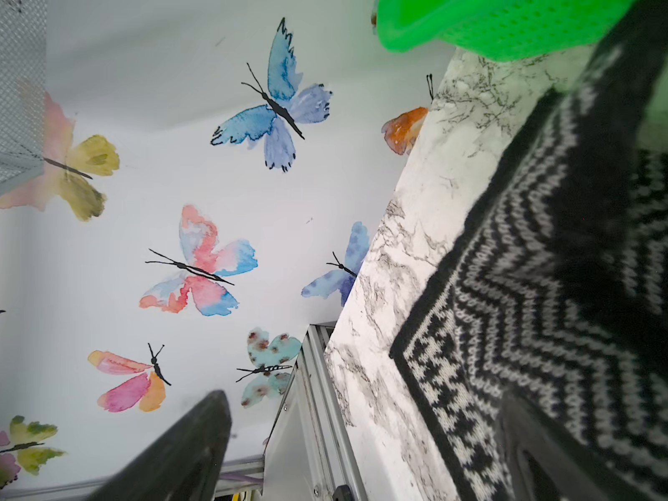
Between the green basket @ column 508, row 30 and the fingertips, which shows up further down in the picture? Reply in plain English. In the picture, the fingertips appear further down.
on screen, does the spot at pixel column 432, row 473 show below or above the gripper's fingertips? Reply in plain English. The spot at pixel column 432, row 473 appears below the gripper's fingertips in the photo.
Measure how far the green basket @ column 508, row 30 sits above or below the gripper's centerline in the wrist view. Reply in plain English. 0.123 metres up in the tool frame.
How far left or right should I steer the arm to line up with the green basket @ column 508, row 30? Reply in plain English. My estimate is 0.091 metres right.
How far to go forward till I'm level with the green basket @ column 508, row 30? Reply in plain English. 0.146 metres more.
